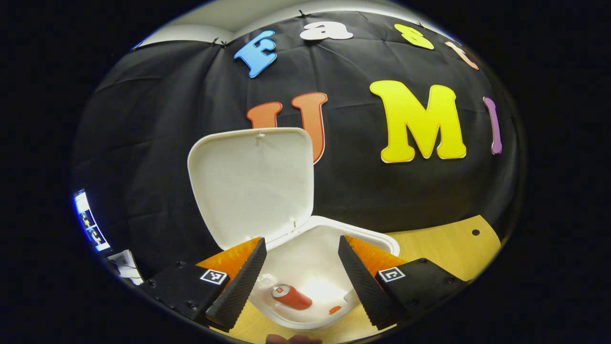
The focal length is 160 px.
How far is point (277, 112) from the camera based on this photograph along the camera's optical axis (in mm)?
507

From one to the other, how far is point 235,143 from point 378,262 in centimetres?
19.1

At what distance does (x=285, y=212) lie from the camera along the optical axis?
0.245 metres

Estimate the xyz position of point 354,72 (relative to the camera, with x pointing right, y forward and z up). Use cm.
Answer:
(17.3, 38.6, 39.4)

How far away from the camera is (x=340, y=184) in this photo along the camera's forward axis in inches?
19.42

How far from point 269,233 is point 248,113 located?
532mm

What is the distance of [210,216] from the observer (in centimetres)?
15.2

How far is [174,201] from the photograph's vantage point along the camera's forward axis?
492 mm

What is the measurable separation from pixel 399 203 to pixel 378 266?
18.43 inches

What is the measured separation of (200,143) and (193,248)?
763 mm

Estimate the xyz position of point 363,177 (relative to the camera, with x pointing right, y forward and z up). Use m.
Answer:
(0.193, 0.464, -0.009)

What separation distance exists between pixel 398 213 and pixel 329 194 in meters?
0.279

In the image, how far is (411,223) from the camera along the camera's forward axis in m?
0.471

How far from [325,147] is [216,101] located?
568mm

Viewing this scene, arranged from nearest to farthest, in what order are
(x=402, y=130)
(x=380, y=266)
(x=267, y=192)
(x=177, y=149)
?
(x=380, y=266) < (x=267, y=192) < (x=402, y=130) < (x=177, y=149)

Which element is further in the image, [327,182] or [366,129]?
[327,182]

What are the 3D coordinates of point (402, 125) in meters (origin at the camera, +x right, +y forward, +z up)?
(0.304, 0.379, 0.174)

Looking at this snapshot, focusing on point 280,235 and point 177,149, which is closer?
point 280,235

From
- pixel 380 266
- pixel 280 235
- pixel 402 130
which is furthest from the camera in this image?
pixel 402 130

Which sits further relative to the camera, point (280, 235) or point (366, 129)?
point (366, 129)

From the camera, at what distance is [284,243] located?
0.236 meters

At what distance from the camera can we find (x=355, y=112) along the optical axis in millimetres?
424

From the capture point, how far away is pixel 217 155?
0.149 m
